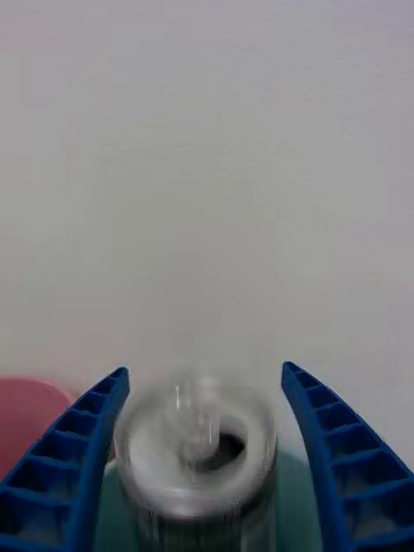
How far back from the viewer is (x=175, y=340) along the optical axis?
0.244 meters

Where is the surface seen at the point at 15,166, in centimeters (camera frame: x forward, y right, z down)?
(23.7, -13.2, -7.9)

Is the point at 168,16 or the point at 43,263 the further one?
the point at 43,263

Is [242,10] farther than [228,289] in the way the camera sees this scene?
No

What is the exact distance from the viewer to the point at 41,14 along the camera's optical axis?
0.655 feet

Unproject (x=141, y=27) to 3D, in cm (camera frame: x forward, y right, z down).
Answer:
(18.8, -3.5, -14.1)

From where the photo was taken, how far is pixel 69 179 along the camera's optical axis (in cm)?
22.8

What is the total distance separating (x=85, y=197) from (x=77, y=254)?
42 millimetres

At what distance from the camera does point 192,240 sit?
0.220m

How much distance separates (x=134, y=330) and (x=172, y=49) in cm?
18.1

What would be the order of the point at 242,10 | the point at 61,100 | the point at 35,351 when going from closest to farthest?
1. the point at 242,10
2. the point at 61,100
3. the point at 35,351

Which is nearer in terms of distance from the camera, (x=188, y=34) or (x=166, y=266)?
(x=188, y=34)

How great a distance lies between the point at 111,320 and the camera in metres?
0.252

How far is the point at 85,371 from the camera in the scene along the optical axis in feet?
0.906

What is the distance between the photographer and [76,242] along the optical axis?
9.50 inches

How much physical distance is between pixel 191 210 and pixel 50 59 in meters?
0.127

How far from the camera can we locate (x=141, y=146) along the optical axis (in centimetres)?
21.1

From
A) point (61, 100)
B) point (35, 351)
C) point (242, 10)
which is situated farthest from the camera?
point (35, 351)

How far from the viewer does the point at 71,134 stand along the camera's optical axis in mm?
218

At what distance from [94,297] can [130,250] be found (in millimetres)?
49

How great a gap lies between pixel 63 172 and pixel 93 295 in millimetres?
88

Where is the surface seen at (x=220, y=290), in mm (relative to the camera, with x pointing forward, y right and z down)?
(225, 11, 8)

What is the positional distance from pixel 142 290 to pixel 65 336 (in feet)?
0.280
